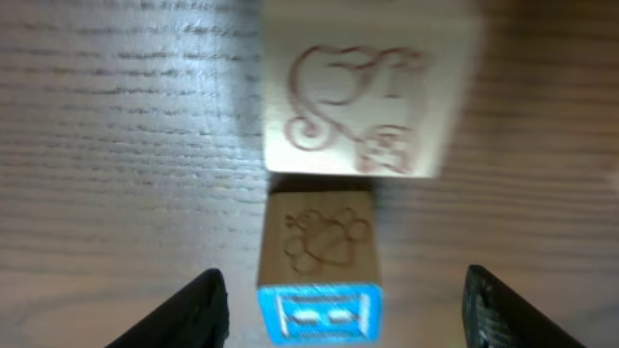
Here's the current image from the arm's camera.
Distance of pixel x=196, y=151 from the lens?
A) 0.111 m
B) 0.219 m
A) 0.111 m

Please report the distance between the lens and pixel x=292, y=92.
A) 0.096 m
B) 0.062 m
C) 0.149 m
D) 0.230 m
B) 0.062 m

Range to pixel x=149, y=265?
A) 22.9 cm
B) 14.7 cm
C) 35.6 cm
B) 14.7 cm

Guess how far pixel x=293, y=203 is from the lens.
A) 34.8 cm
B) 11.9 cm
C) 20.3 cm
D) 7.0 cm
B) 11.9 cm

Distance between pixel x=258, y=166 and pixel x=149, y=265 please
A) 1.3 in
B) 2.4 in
B) 2.4 in

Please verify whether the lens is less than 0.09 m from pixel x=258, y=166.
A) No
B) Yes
A) No

